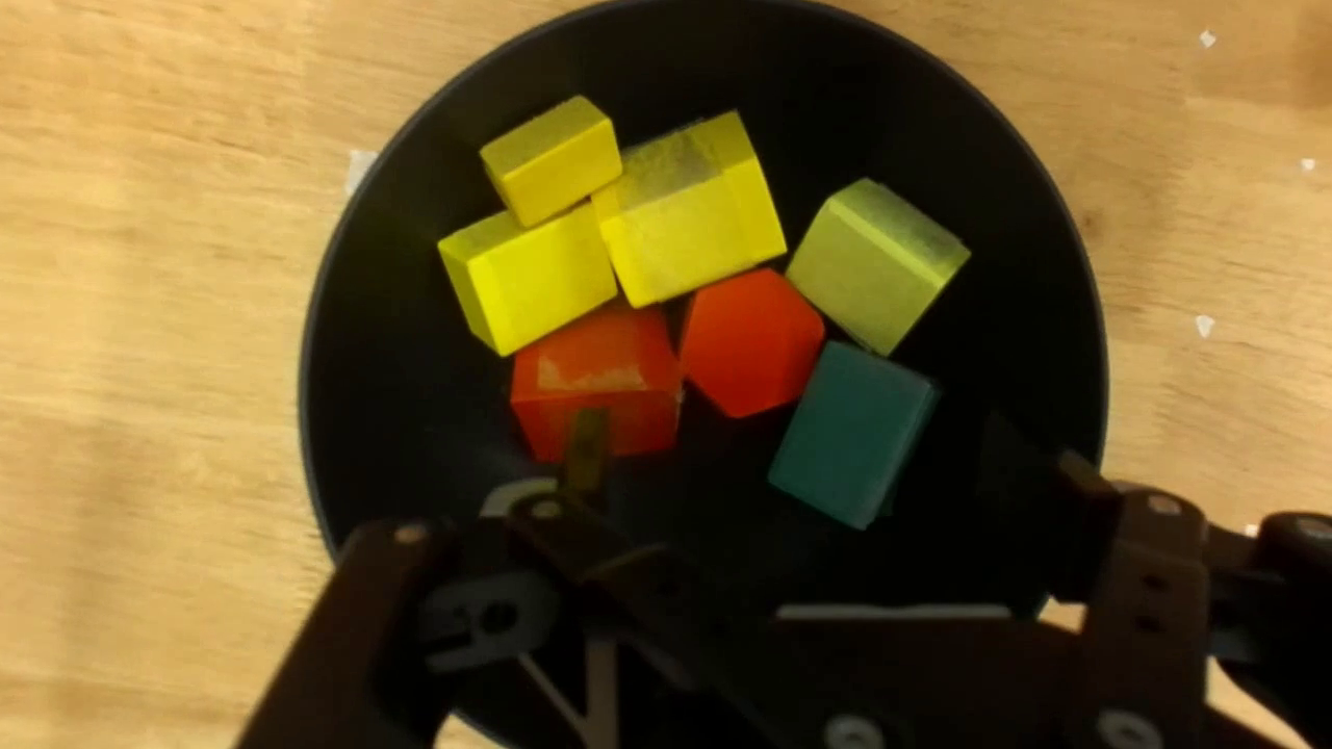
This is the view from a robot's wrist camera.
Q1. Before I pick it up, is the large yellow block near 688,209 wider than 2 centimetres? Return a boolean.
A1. True

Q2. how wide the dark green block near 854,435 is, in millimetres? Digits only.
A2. 30

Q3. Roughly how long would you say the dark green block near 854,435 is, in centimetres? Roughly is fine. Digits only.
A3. 4

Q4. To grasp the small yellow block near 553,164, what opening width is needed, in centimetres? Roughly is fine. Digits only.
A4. 2

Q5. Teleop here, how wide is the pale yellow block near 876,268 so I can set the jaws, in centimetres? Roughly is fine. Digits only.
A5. 4

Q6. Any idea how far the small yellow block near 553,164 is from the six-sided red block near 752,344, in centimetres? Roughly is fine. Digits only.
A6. 7

